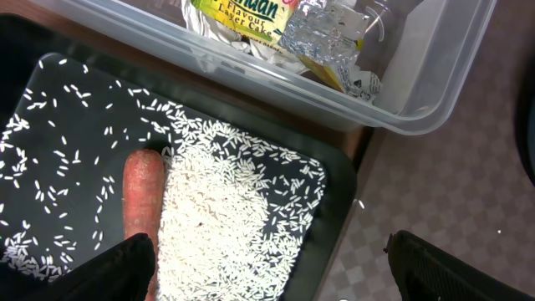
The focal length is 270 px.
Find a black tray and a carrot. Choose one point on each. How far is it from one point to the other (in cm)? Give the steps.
Black tray: pixel (28, 41), depth: about 20.5 cm
Carrot: pixel (144, 165), depth: about 18.6 cm
Gap in the image plane: about 13.5 cm
Depth gap = 20.5 - 18.6 = 1.9 cm
Straight-line distance = sqrt(gap in the image plane^2 + depth gap^2) = sqrt(13.5^2 + 1.9^2) = 13.6 cm
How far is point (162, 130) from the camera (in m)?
0.21
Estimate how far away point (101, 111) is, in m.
0.21
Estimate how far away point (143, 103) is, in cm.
21.3
